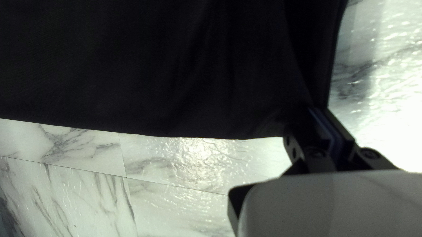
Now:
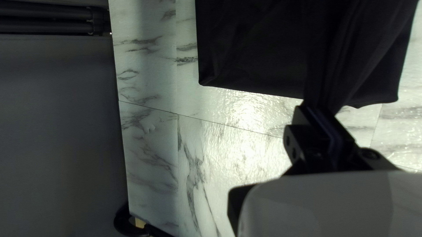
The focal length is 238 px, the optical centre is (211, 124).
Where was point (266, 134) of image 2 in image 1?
[42, 163]
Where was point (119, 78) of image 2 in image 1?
out of view
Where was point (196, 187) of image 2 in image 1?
[14, 230]
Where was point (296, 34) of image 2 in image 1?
[14, 45]
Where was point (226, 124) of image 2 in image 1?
[7, 156]
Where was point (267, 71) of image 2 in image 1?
[9, 91]
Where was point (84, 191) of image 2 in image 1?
out of view
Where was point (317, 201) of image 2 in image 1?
on the gripper
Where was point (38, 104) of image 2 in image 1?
out of view
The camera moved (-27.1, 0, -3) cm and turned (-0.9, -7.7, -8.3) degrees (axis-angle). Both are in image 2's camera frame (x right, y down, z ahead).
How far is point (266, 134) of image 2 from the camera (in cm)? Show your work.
In image 1: (42, 163)
Lens distortion: small
Without the rotation = (42, 163) rotated by (0.9, 7.7, 8.3) degrees = (83, 136)
Shift in x = 83 - 266 = -183 px
Pixels from centre = 83 - 211 = -128 px
Depth = (focal length · move right - pixels from centre · move ahead) / shift = (238 · (-27.1) - (-128) · (-3)) / (-183) = (-6449.8 - 384) / (-183) = -6833.8 / (-183) = 37.3 cm
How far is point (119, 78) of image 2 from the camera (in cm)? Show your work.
In image 1: out of view, so can't triangulate
Depth by eye ≈ 49.4 cm
